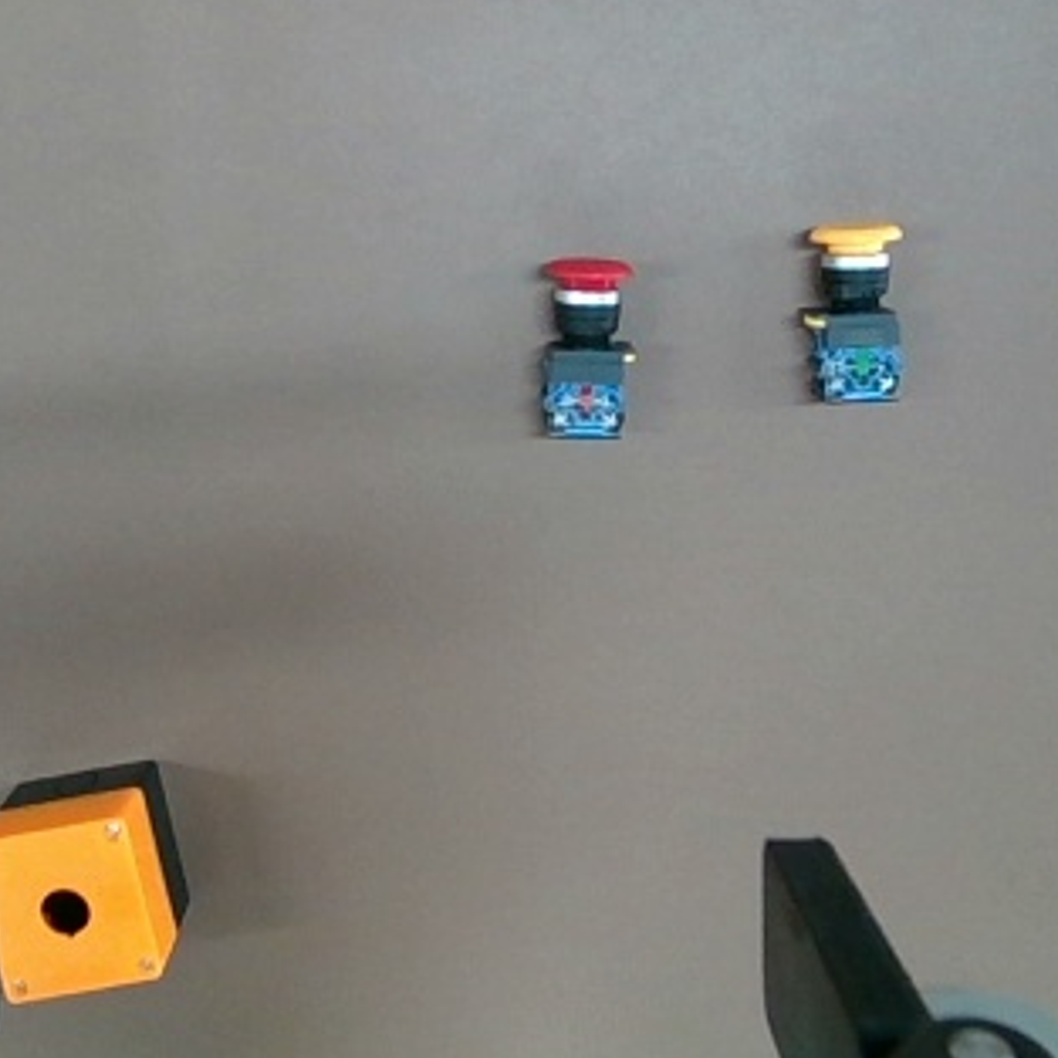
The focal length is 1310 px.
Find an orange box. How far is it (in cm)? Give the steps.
Location: (86, 850)
Opposite edges: (64, 779), (103, 988)
Size in pixels = sqrt((103 - 64)^2 + (988 - 779)^2) = 213 px
Physical size ≈ 9.4 cm
Depth = focal length * physical size / size in pixels = 1310 * 9.4 / 213 = 57.8 cm
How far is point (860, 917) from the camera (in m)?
0.127
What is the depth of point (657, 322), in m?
0.596
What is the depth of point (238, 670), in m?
0.620
